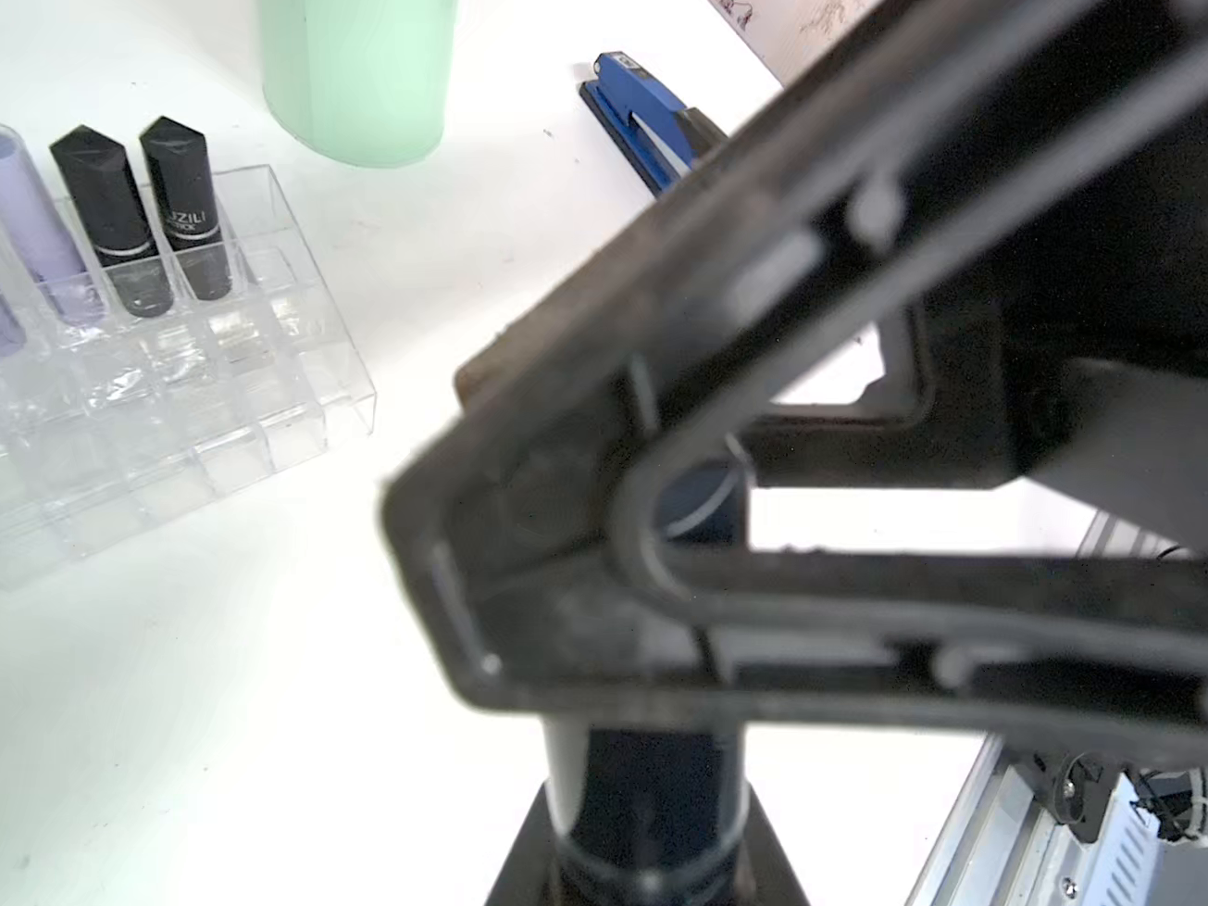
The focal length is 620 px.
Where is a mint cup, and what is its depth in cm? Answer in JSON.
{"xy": [356, 31], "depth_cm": 31.8}
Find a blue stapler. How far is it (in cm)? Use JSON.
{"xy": [639, 115], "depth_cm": 47.2}
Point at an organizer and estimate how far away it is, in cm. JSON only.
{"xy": [156, 443], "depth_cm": 27.5}
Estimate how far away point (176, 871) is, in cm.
22.3
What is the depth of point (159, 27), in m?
0.37
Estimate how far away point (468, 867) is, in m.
0.26
